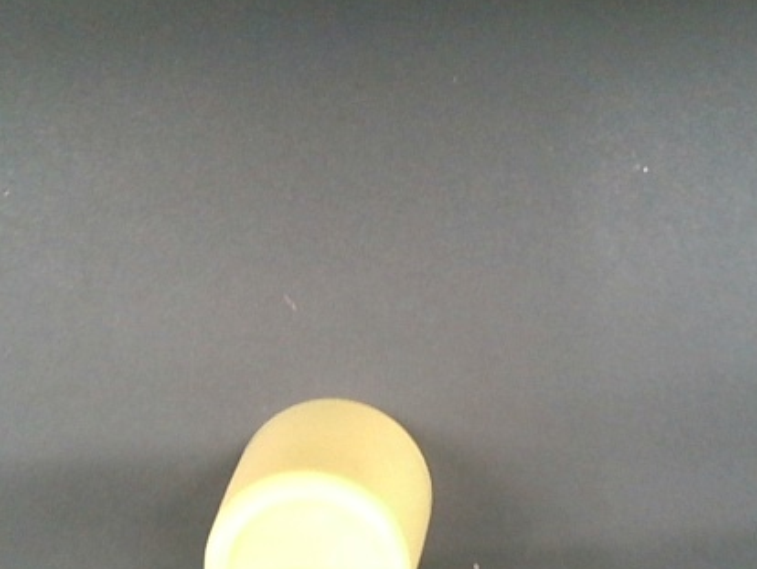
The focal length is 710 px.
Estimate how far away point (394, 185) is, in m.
0.258
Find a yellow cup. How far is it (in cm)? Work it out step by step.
Position in the image: (319, 535)
Edge pixels: (222, 502), (415, 567)
Apparent span = √((415 - 222)² + (567 - 502)²) = 204 px
Physical span ≈ 5.7 cm
Distance = focal length × physical span / apparent span = 710 × 5.7 / 204 = 19.8 cm
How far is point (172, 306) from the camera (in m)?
0.267
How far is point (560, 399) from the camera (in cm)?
26.4
